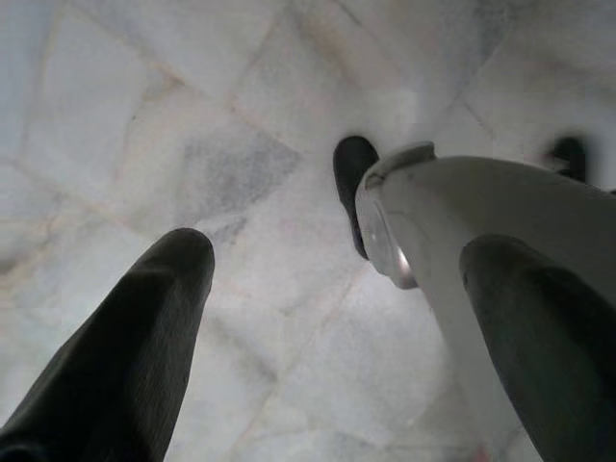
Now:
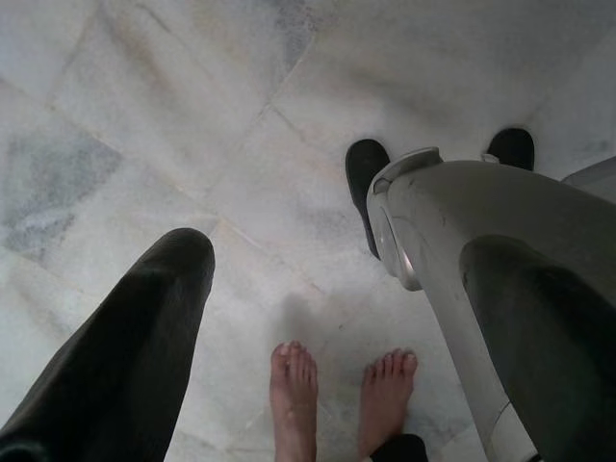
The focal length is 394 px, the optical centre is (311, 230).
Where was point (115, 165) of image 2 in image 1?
[293, 165]
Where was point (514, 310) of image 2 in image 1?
on the gripper
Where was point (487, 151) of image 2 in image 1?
out of view
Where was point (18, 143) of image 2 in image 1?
[193, 147]
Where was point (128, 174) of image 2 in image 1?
[306, 175]
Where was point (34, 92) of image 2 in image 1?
[214, 94]
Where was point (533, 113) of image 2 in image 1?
out of view
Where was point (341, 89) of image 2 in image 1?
[536, 79]
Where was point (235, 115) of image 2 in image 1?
[424, 111]
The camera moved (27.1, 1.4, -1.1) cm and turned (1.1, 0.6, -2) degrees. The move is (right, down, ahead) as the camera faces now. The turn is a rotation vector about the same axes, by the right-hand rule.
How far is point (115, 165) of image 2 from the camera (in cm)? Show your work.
Same point in image 1: (293, 165)
Lens distortion: small
Corrected for the turn = (293, 165) rotated by (-1.1, -0.6, 2) degrees = (291, 172)
Shift in x = 291 - 115 = 176 px
Pixels from centre = 291 - 311 = -20 px
Depth = (focal length · move right - pixels from centre · move ahead) / shift = (394 · 27.1 - (-20) · (-1.1)) / 176 = (10677.4 - 22) / 176 = 10655.4 / 176 = 60.5 cm
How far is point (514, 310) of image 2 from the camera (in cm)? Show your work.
Same point in image 1: it moves with the camera, so can't triangulate
Depth by eye ≈ 7.7 cm
